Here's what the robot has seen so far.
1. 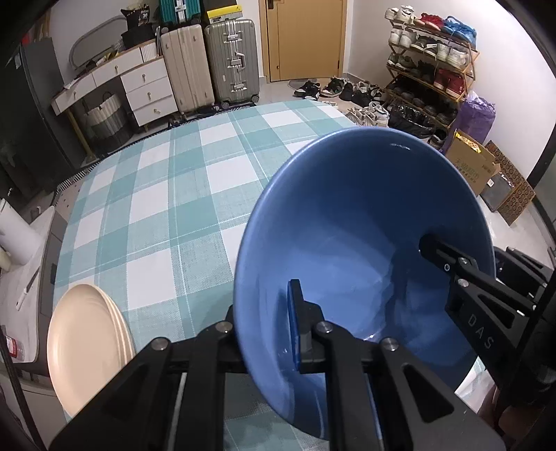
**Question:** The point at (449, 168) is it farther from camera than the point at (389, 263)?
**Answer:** no

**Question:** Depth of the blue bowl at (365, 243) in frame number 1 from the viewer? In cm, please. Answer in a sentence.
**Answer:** That's 15.1 cm.

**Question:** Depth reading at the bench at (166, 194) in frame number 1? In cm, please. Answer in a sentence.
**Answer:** The depth is 32.0 cm.

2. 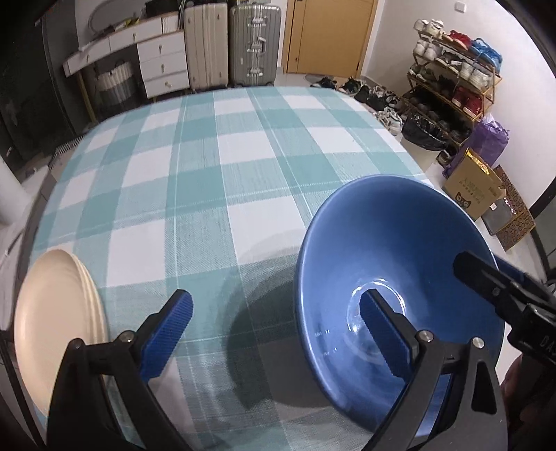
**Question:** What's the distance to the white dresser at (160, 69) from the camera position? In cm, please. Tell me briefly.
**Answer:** About 101.7 cm.

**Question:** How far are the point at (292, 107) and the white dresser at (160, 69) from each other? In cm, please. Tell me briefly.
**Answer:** 139.3 cm or so.

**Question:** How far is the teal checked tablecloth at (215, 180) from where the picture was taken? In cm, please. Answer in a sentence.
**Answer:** The teal checked tablecloth at (215, 180) sits about 25.5 cm away.

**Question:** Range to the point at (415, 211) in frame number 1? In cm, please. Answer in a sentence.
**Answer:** I'd estimate 13.2 cm.

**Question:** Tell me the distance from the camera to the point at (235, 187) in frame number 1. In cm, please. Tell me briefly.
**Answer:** Approximately 31.8 cm.

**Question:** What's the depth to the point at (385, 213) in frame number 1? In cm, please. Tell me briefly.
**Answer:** Approximately 14.1 cm.

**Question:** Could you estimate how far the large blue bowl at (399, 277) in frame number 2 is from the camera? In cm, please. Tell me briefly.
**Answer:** Estimated at 16.6 cm.

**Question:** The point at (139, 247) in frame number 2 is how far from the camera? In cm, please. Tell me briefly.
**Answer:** About 19.9 cm.

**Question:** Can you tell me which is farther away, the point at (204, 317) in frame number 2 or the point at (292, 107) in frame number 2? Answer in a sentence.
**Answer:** The more distant is the point at (292, 107) in frame number 2.

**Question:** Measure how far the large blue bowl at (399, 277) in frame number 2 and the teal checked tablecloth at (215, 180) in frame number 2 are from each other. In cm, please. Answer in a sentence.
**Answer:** It comes to 23.2 cm.

